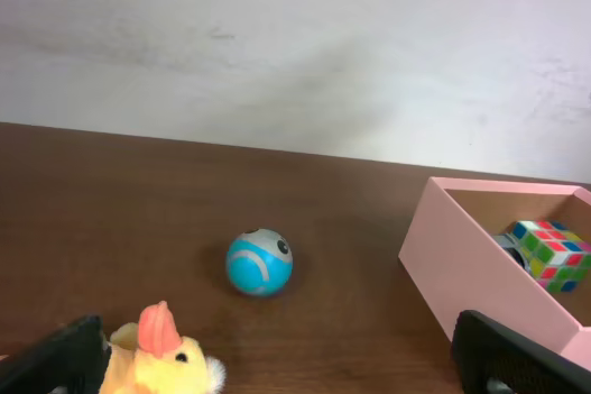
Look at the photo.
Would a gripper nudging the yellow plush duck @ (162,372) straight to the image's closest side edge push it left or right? left
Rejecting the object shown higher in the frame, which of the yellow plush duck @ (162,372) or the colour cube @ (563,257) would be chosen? the yellow plush duck
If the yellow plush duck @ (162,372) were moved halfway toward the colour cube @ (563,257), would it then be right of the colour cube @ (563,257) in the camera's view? no
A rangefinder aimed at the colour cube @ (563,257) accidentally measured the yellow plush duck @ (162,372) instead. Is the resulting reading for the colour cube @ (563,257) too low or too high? too low
